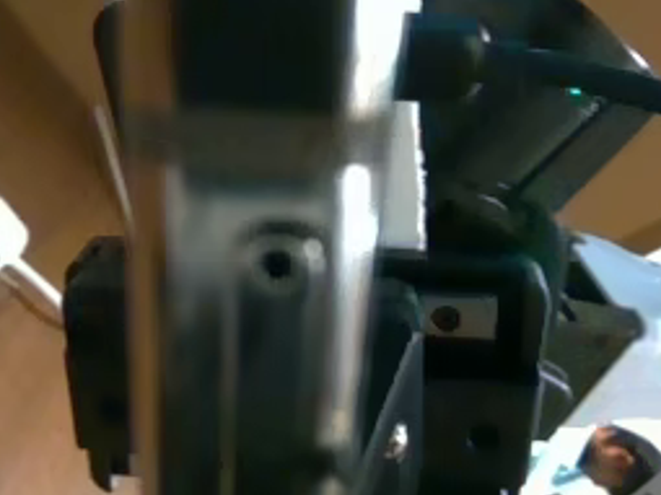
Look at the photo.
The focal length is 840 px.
Q1. Need depth of the surface at (128, 488) from the camera.
(A) 12.8 in
(B) 23.1 in
A1. B

Q2. Figure out whether the surface at (58, 84) or the surface at (426, 395) is nearer the camera.
(A) the surface at (426, 395)
(B) the surface at (58, 84)
A2. A

Q3. From where this photo was taken, how far away is the surface at (231, 470)?
(A) 24.2 in
(B) 5.1 in
(C) 2.4 in
(D) 11.1 in
A3. C

Q4. what depth is the surface at (631, 465) at
(A) 4.9 in
(B) 10.0 in
(C) 20.2 in
(D) 2.4 in
A4. C

Q5. Camera distance of the surface at (504, 193)?
(A) 19.8 in
(B) 9.9 in
A5. B

